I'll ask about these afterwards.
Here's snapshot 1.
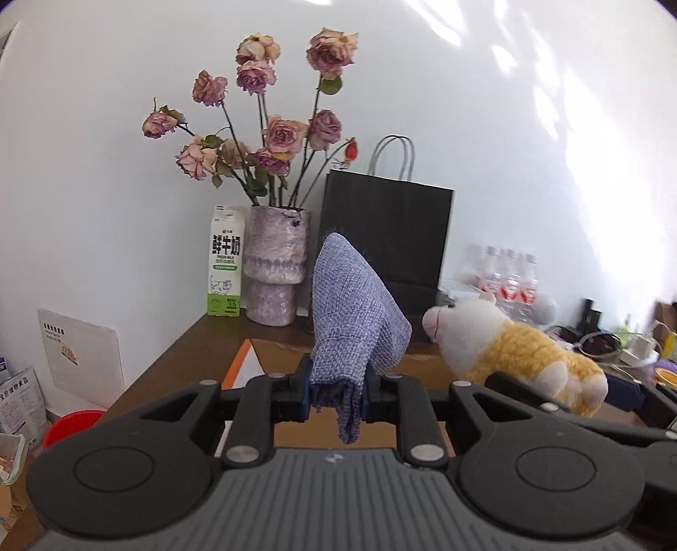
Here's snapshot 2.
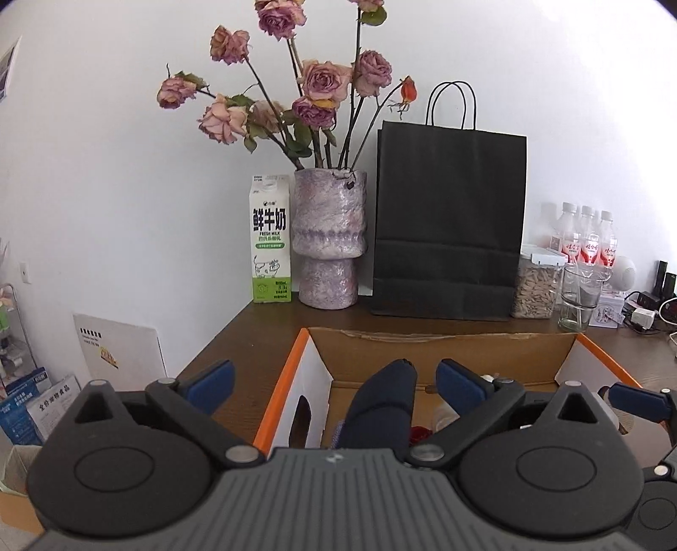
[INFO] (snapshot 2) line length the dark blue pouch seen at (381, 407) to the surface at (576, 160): 66.8 cm
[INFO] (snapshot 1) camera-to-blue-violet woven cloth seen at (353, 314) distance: 12.7 cm
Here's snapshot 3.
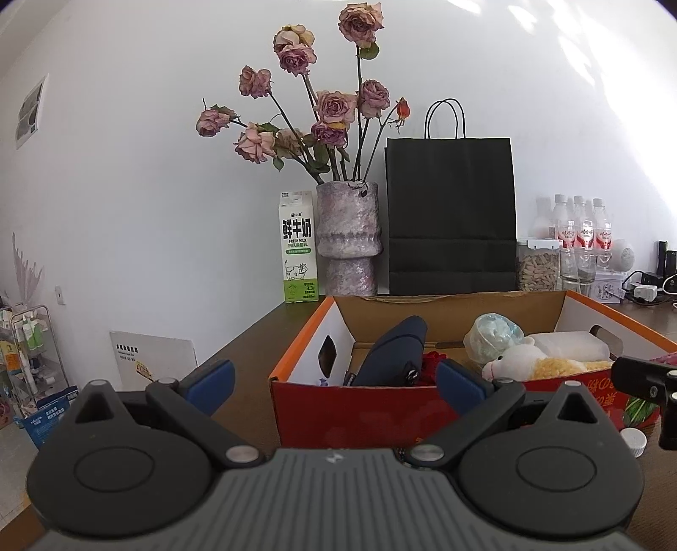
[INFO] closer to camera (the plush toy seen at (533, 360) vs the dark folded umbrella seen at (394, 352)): the plush toy
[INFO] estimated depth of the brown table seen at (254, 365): 37.2 cm
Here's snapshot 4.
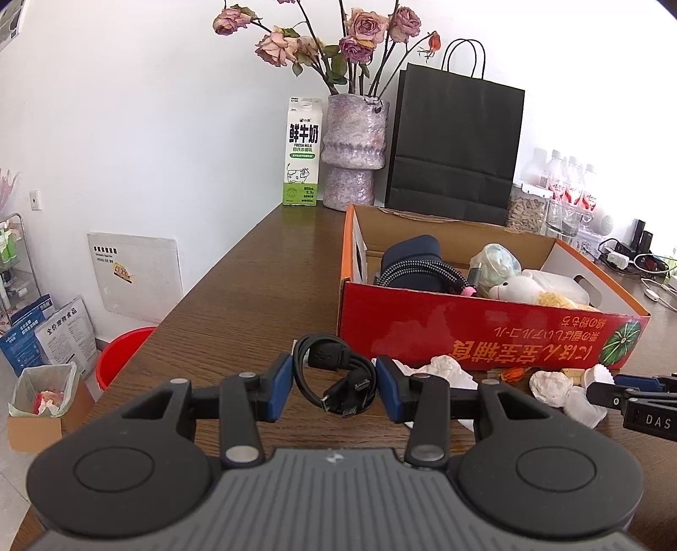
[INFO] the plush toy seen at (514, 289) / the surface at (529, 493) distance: 29.2 cm
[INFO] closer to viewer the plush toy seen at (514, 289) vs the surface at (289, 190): the plush toy seen at (514, 289)
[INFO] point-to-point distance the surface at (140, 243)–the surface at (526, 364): 102.4 cm
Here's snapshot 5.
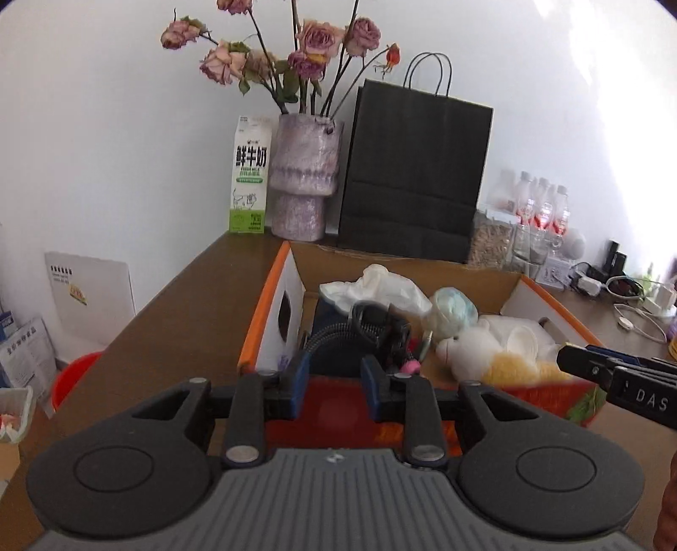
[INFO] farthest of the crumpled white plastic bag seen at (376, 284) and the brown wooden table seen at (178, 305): the brown wooden table
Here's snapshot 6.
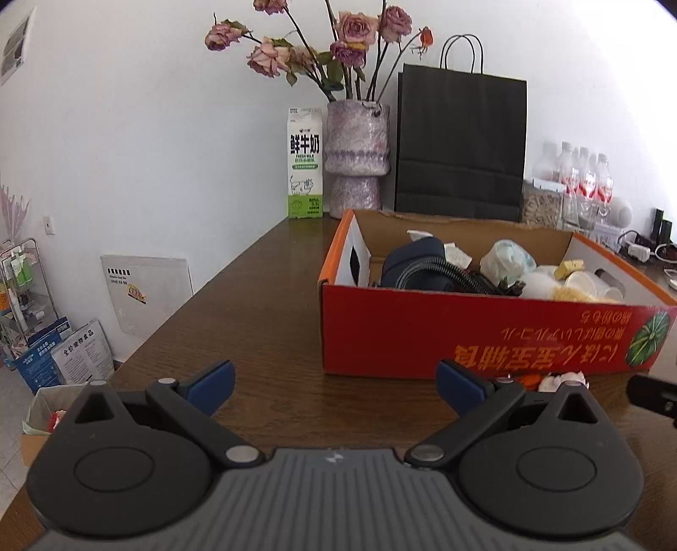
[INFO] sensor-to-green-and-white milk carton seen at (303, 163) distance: 60.6 cm
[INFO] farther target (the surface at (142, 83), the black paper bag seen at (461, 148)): the surface at (142, 83)
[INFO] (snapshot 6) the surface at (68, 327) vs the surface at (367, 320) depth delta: 89.3 cm
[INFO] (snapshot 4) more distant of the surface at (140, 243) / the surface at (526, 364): the surface at (140, 243)
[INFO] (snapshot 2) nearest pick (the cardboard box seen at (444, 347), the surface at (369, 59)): the cardboard box seen at (444, 347)
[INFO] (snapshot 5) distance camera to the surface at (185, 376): 24.5 cm
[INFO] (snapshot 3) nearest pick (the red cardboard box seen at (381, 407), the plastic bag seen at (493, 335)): the red cardboard box
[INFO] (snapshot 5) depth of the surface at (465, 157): 52.2 cm
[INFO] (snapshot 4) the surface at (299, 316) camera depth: 29.9 cm
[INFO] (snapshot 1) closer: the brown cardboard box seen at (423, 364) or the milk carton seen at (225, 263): the brown cardboard box
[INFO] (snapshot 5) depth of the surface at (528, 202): 62.0 cm
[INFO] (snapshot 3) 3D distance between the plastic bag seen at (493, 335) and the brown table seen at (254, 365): 27.6 cm
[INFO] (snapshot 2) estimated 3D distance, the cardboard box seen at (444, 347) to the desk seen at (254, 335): 27.9 cm
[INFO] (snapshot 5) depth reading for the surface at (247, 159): 55.4 cm
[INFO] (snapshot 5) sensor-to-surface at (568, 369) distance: 14.0 cm
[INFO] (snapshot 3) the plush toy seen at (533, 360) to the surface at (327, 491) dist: 22.9 cm
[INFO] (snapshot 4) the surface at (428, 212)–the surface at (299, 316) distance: 42.5 cm
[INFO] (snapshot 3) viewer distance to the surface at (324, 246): 62.5 cm
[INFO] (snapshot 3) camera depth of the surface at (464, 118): 60.9 cm
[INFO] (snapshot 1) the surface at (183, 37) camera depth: 58.2 cm
